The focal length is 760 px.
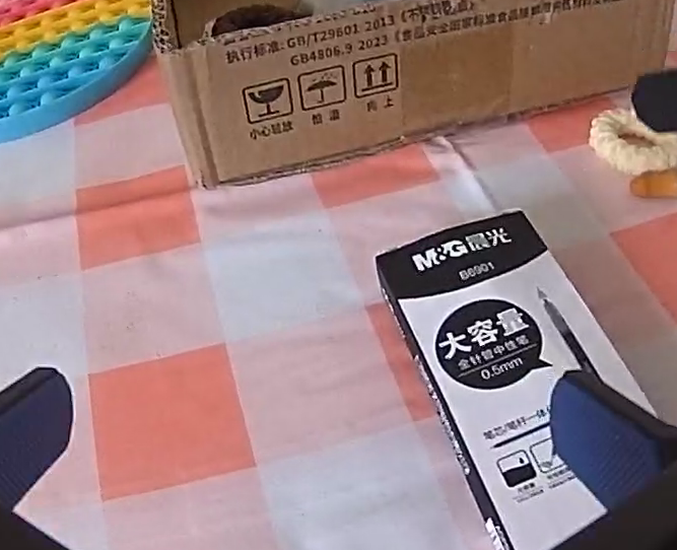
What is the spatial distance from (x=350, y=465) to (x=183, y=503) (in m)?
0.06

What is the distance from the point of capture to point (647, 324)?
11.02 inches

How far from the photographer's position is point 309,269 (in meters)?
0.31

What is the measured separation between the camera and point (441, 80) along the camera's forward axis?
0.34m

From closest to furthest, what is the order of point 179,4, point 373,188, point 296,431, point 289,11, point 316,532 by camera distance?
1. point 316,532
2. point 296,431
3. point 373,188
4. point 289,11
5. point 179,4

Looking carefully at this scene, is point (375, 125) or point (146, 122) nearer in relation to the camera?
point (375, 125)

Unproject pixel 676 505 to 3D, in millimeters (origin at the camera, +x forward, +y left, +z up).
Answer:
(76, -37, -26)

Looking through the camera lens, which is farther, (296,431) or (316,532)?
(296,431)

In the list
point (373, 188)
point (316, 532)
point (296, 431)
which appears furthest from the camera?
point (373, 188)

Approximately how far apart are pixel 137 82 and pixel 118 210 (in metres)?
0.11

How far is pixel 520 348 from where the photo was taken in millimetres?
251

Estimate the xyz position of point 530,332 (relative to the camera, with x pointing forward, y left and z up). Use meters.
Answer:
(0.255, -0.066, -0.020)

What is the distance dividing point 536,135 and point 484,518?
8.06 inches

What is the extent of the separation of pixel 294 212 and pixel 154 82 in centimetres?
14.4

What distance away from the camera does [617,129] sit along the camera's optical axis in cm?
34.7

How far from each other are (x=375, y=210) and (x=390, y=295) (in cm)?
6.7

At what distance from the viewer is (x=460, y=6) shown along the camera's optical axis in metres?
0.31

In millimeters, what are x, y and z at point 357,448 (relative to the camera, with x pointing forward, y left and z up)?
(257, -7, -60)

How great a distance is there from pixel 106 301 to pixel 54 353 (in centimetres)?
3.2

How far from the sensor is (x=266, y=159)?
0.34 meters

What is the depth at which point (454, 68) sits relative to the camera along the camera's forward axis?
1.092 feet

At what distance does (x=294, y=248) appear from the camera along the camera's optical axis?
0.32m
